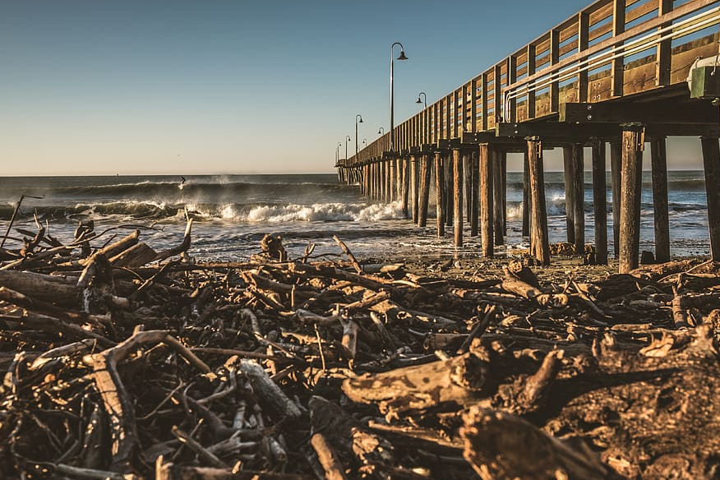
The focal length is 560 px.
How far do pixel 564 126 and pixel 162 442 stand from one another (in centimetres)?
928

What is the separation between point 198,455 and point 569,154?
43.7 feet

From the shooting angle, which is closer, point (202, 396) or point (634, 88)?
point (202, 396)

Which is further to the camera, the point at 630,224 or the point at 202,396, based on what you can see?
the point at 630,224

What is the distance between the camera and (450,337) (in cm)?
357

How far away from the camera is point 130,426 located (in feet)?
7.87

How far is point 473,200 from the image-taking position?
15.1 meters

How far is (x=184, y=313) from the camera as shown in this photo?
13.7 feet

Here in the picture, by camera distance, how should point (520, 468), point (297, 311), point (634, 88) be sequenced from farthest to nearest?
point (634, 88) > point (297, 311) > point (520, 468)

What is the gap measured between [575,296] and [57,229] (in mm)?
21937

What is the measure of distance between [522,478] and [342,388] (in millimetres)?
1141

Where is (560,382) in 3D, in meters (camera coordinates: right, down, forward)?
(0.81, 0.58, 2.26)

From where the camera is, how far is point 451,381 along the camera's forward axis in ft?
7.47

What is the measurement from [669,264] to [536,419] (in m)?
5.18

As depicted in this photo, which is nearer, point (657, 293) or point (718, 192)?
point (657, 293)

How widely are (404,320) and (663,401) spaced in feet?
7.24

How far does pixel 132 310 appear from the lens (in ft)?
12.9

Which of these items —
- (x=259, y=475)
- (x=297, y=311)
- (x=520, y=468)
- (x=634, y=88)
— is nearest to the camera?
(x=520, y=468)

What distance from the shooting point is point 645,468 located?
1973 mm

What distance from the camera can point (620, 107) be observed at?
7.87m

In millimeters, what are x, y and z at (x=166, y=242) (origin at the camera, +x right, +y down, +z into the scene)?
(-5957, 64, 17243)

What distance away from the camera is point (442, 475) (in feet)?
7.67

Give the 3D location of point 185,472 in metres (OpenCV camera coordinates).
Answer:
(-0.64, 0.85, 2.06)
